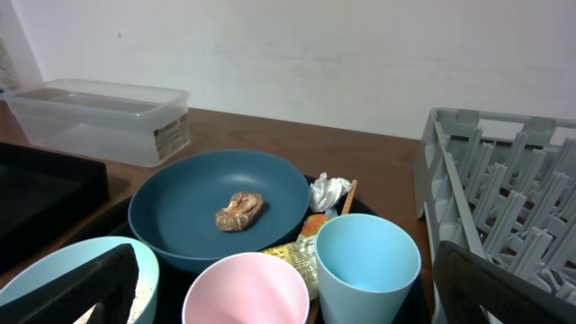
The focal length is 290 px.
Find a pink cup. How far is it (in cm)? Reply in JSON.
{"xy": [248, 291], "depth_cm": 21.4}
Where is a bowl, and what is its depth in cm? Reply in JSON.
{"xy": [178, 199], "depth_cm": 38.2}
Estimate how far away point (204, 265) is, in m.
0.253
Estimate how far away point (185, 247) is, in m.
0.323
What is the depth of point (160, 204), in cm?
36.3
